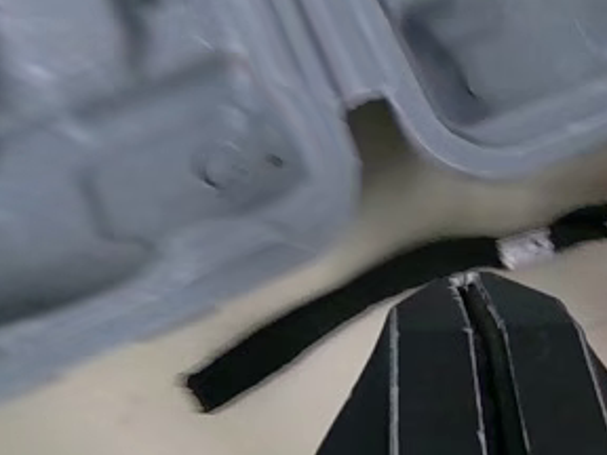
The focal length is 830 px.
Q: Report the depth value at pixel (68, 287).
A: roughly 12.8 cm
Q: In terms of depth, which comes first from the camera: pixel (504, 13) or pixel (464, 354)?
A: pixel (464, 354)
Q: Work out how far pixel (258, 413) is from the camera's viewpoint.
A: roughly 12.9 cm
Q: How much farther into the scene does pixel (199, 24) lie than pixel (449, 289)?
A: roughly 3.8 cm
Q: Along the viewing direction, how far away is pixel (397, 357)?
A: roughly 7.4 cm
